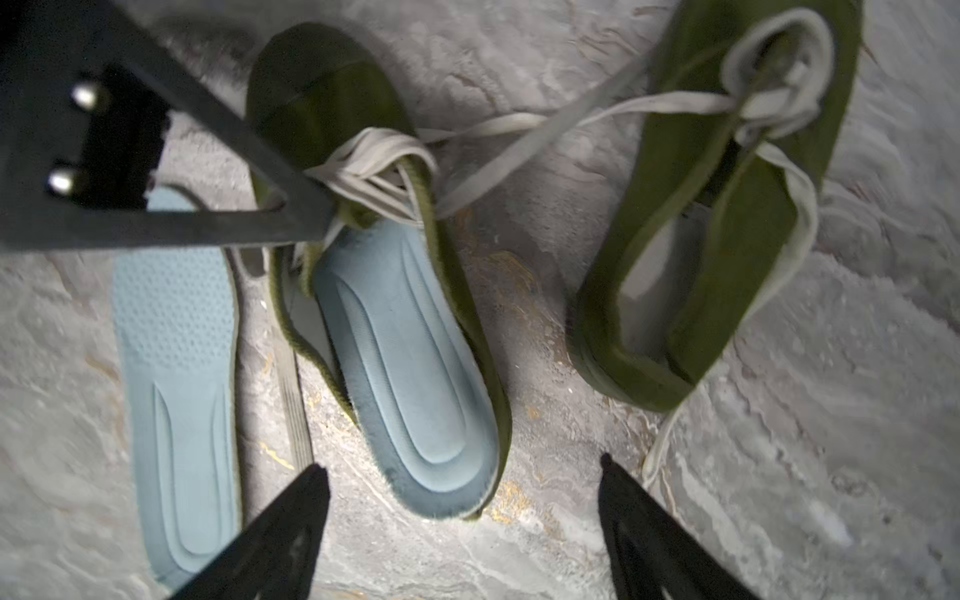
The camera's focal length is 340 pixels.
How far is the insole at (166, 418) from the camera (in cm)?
22.8
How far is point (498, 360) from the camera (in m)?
0.22
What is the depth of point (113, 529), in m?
0.22
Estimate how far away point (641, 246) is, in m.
0.15
